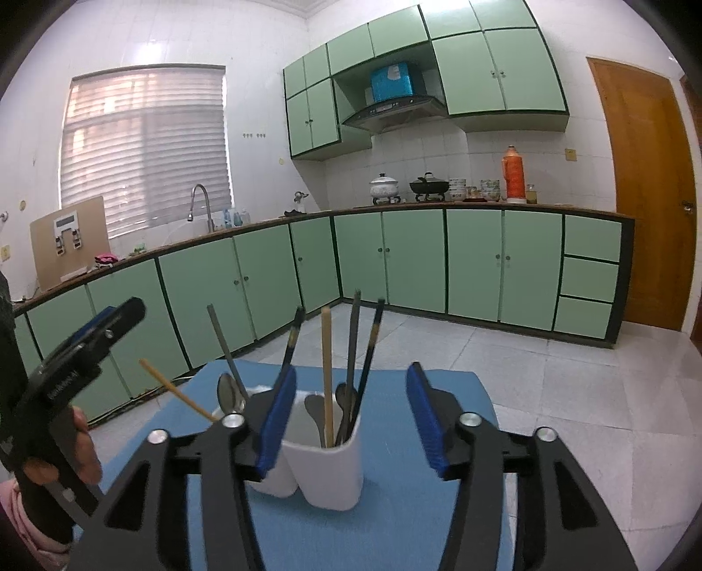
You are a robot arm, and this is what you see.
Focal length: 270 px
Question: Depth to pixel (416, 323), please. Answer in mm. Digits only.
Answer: 1825

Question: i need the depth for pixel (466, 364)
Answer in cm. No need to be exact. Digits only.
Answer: 129

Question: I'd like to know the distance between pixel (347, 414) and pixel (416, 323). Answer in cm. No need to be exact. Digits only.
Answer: 166

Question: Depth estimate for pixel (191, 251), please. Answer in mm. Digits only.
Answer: 1294

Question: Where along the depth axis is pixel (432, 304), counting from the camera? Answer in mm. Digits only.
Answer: 1814

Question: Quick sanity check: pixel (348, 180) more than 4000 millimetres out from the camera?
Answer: No.

